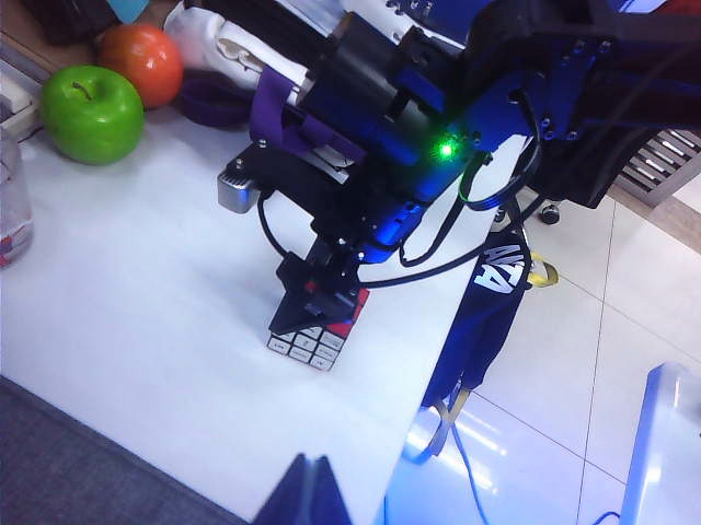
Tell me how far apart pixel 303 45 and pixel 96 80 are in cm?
22.1

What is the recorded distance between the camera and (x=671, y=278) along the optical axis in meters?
1.960

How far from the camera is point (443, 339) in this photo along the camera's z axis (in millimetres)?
491

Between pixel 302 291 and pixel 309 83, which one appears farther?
pixel 302 291

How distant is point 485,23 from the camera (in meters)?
0.245

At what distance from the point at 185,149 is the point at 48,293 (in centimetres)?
19.2

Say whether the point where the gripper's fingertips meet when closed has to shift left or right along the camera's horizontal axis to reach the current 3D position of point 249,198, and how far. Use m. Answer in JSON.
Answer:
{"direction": "left", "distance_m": 0.067}

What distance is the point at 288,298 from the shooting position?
1.206 feet

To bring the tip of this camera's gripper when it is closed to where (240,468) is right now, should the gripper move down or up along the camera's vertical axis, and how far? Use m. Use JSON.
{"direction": "down", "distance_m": 0.111}

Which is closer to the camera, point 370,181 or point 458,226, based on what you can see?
point 370,181

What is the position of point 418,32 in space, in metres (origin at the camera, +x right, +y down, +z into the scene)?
(0.032, -0.126, 0.271)

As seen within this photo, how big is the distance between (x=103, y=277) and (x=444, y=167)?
28.5 cm

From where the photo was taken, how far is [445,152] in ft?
0.914

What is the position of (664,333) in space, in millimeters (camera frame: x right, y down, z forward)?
(1078, 246, 1770)

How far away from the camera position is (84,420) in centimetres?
34.2

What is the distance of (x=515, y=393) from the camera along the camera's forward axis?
139.8 centimetres

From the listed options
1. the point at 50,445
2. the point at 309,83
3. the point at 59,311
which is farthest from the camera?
the point at 59,311

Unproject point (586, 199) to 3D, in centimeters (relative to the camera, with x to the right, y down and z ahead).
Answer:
(60.3, -17.1, 133.0)

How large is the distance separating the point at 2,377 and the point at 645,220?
2311mm

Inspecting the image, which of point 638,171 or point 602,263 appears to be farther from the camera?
point 638,171

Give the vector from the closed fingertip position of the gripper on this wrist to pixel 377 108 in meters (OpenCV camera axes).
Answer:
(0.018, -0.120, 0.168)

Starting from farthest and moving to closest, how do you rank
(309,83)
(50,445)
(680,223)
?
(680,223), (50,445), (309,83)

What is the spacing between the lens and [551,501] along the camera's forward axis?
126.4 cm

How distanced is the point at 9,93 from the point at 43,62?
69 mm

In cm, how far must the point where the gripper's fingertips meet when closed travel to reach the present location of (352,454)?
32.3

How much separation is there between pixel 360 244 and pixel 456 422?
106.5 centimetres

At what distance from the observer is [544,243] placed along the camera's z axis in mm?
1792
